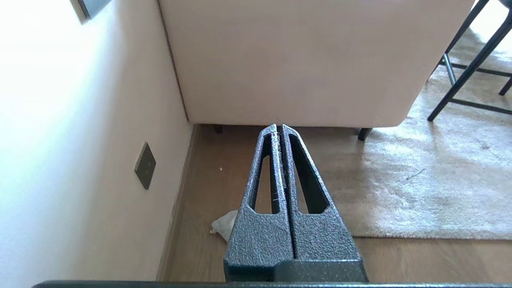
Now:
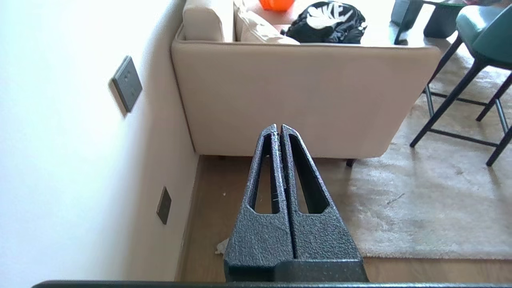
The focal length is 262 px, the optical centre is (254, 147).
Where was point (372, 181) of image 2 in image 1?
[388, 155]
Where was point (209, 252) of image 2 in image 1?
[203, 232]
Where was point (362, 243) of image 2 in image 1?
[380, 221]
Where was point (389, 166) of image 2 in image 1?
[405, 140]
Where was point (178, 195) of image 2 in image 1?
[165, 162]
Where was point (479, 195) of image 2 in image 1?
[509, 171]
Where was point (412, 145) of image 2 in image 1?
[430, 119]
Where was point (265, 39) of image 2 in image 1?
out of view
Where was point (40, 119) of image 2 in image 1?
out of view
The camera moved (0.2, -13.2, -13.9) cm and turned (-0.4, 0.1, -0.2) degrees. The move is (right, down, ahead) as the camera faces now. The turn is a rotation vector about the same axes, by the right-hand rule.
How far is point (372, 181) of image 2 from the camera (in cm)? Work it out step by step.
Match in image 1: (388, 155)
Lens distortion: small
Without the rotation = (388, 155) rotated by (0.4, -0.1, 0.2) degrees = (387, 154)
Disparity in y = 154 - 181 = -27 px
Pixels from centre = 154 - 147 = 7 px
Depth = (focal length * move down - pixels from centre * move ahead) / disparity = (262 * (-13.2) - 7 * (-13.9)) / (-27) = (-3458.4 - (-97.3)) / (-27) = -3361.1 / (-27) = 124.5 cm
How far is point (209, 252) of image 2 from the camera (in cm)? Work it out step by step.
Match in image 1: (203, 232)
Lens distortion: small
Without the rotation = (203, 232) rotated by (0.4, -0.1, 0.2) degrees = (202, 230)
Disparity in y = 230 - 252 = -22 px
Pixels from centre = 230 - 147 = 83 px
Depth = (focal length * move down - pixels from centre * move ahead) / disparity = (262 * (-13.2) - 83 * (-13.9)) / (-22) = (-3458.4 - (-1153.7)) / (-22) = -2304.7 / (-22) = 104.8 cm
